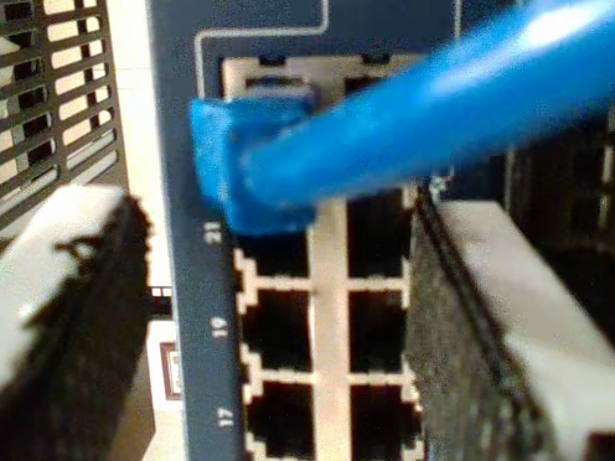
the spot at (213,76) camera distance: 9.3 centimeters.
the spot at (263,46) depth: 9.1 centimeters.
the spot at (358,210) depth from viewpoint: 9.8 centimeters.
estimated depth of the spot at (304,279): 10.1 centimeters.
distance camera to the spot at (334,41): 9.0 centimeters.
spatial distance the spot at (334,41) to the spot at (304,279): 3.1 centimeters.
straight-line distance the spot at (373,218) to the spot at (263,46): 2.6 centimeters.
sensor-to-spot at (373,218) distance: 9.9 centimeters.
